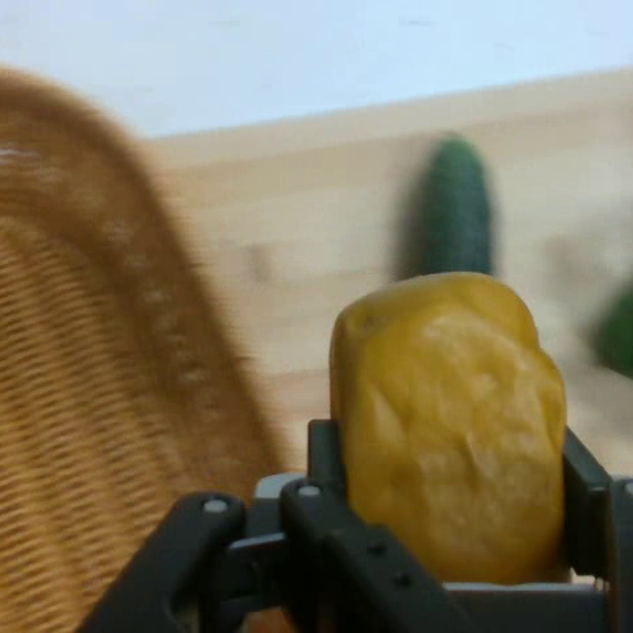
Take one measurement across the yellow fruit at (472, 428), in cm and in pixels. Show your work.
Physical span ≈ 4.2 cm
Edges: (340, 428), (565, 428)
Apparent span = 565 − 340 = 225 px
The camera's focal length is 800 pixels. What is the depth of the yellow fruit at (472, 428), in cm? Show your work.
Distance from the camera = focal length × physical span / apparent span = 800 × 4.2 / 225 = 14.9 cm
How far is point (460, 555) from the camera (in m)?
0.141
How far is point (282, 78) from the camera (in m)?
0.440
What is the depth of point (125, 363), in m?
0.382
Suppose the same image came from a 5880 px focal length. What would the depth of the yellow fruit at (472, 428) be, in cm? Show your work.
Distance from the camera = focal length × physical span / apparent span = 5880 × 4.2 / 225 = 109.8 cm
